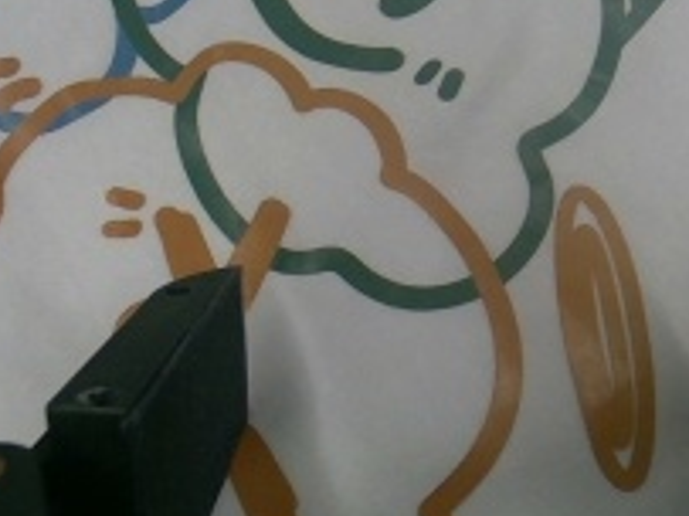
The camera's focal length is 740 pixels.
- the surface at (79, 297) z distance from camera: 11 cm
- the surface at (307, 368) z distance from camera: 11 cm
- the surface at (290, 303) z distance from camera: 11 cm
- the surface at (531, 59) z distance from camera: 12 cm
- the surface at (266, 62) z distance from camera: 13 cm
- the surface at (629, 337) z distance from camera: 10 cm
